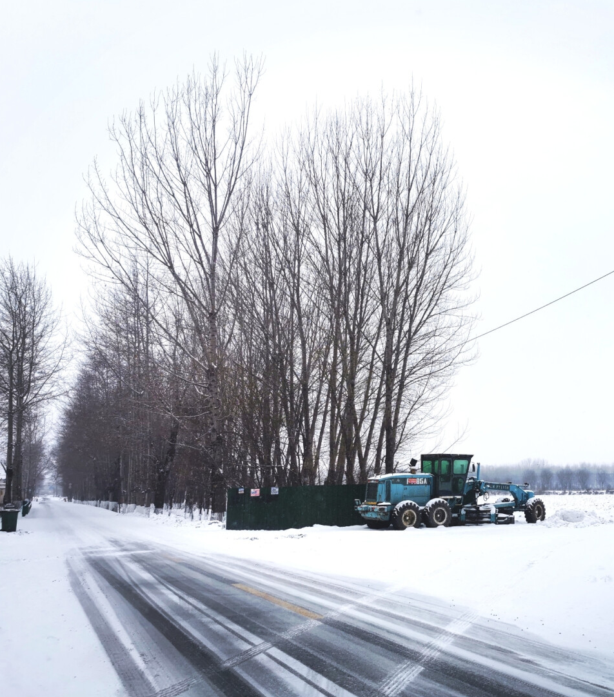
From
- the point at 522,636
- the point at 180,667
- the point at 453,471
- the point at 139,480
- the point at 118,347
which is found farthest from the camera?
the point at 139,480

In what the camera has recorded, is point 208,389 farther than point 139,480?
No

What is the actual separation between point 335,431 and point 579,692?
21.3 metres

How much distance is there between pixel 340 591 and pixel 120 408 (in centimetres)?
3268

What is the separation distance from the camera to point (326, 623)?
7.04 meters

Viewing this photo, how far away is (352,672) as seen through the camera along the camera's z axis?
531 centimetres

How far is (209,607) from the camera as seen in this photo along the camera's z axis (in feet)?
26.3

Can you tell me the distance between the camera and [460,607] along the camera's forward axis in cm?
816

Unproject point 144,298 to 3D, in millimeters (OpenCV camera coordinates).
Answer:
(-10161, -3143, 36416)

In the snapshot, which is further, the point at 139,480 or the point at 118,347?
the point at 139,480

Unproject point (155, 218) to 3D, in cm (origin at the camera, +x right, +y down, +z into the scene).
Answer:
(-625, -536, 2413)

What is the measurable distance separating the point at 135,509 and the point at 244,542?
1018 inches

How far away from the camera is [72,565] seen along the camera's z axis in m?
12.5

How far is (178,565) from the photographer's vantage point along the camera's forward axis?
39.8 feet

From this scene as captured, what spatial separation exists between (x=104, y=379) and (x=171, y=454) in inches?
529

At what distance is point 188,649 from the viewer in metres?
6.06

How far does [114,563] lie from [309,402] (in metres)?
14.6

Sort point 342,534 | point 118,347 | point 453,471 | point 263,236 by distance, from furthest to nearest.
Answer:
point 118,347 > point 263,236 > point 453,471 > point 342,534

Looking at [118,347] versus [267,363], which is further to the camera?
[118,347]

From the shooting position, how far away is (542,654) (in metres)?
5.96

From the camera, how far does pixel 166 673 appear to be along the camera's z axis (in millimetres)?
5343

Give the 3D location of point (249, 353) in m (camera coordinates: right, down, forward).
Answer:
(-2.73, 0.24, 27.94)

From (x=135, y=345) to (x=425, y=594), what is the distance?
29.6 metres
